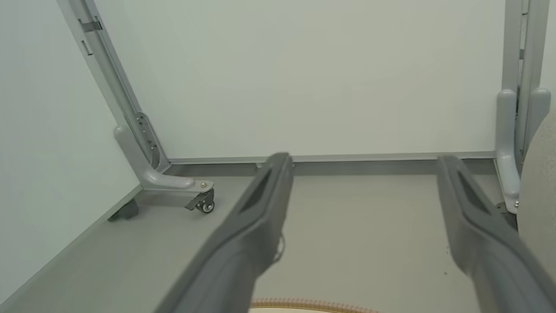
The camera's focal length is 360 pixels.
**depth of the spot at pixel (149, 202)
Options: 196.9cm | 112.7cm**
112.7cm

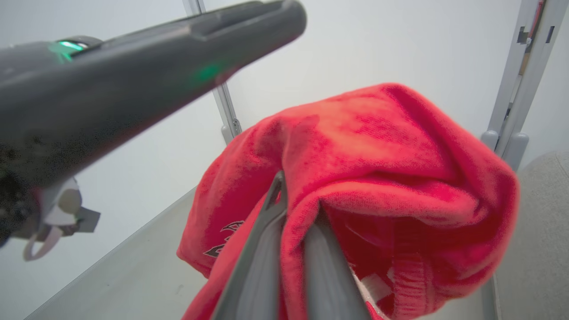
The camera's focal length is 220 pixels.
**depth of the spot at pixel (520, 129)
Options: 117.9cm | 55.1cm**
55.1cm

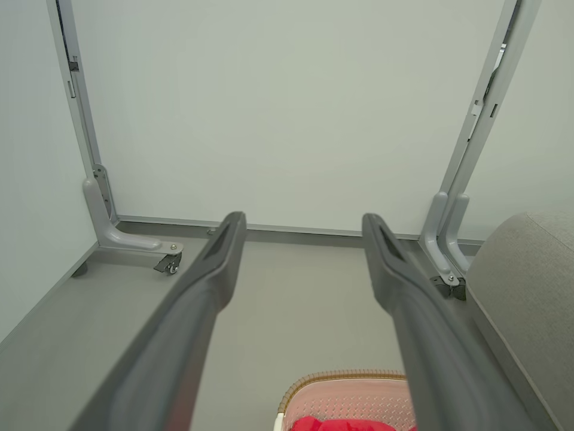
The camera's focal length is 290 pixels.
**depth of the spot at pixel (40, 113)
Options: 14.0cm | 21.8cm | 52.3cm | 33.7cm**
52.3cm

